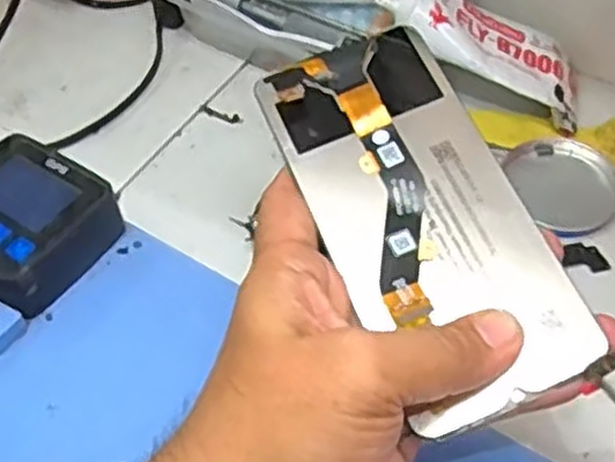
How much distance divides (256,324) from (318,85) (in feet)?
0.389

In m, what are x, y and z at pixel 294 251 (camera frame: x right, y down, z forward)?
(-0.004, 0.007, 0.271)

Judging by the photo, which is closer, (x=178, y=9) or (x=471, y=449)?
(x=471, y=449)

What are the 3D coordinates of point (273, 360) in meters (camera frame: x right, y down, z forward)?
(-0.010, 0.037, 0.231)

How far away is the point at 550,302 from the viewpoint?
27.1 centimetres

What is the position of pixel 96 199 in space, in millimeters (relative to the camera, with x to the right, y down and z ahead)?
(-98, -14, 384)

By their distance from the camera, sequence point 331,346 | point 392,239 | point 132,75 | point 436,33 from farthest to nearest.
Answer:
point 132,75
point 436,33
point 392,239
point 331,346

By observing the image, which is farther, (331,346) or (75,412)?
(75,412)

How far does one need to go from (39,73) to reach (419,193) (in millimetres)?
293

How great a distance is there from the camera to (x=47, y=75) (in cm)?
49.3

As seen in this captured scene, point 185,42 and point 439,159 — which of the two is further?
point 185,42

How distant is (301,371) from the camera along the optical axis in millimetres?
225

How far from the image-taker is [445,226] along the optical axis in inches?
11.37

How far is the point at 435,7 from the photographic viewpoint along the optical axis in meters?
0.439

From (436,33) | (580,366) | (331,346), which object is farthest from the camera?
(436,33)

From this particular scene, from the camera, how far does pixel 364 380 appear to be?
0.714 feet

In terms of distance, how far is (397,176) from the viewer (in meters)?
0.299

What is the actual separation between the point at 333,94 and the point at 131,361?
15.2cm

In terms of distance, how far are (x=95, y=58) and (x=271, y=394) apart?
331mm

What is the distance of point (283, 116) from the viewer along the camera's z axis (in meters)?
0.319

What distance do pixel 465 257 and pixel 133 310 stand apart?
172 mm

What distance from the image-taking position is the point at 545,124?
459mm

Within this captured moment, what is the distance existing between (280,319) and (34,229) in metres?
0.175
